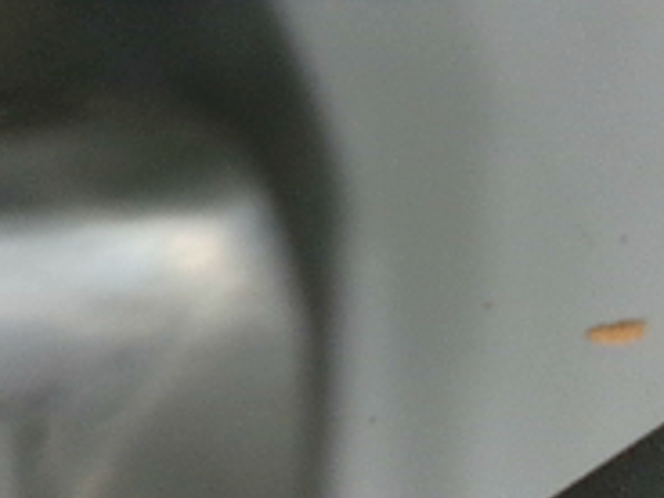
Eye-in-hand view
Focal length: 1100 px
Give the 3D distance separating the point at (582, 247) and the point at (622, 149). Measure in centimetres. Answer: 1.1 cm
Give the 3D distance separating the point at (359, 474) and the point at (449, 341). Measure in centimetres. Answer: 1.8 cm
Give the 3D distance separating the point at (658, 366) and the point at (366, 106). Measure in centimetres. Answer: 4.9 cm
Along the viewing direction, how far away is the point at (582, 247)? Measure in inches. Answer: 4.3 in
